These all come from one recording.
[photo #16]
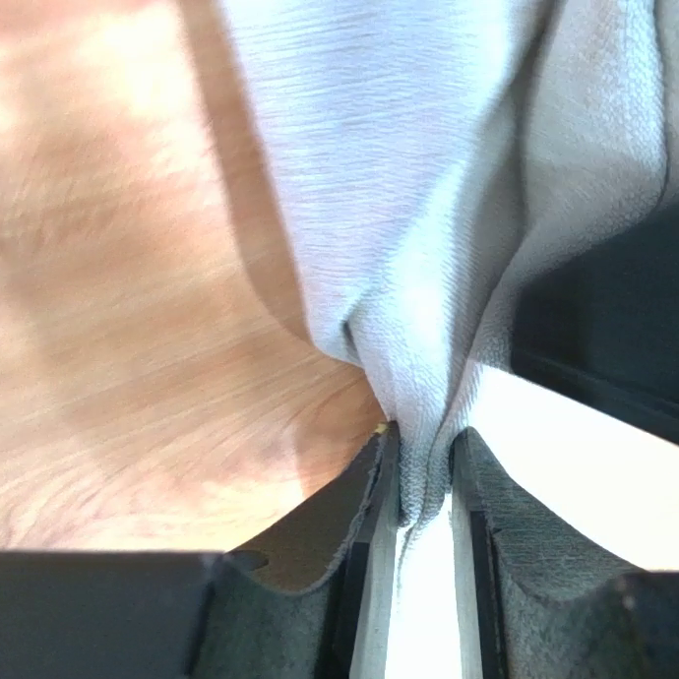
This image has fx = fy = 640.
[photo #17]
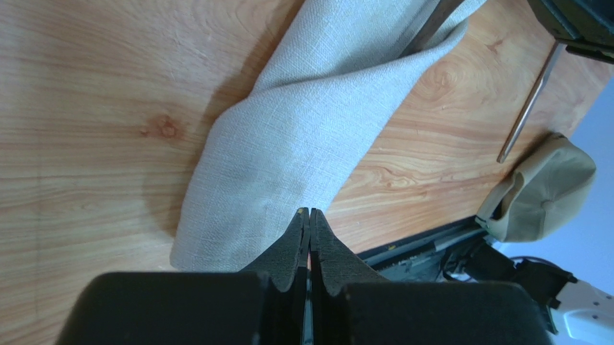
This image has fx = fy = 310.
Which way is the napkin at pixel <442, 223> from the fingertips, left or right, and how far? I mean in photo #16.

Right by 3 millimeters.

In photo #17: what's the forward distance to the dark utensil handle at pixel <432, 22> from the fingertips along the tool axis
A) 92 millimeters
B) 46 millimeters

A

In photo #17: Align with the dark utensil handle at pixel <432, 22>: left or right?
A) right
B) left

A

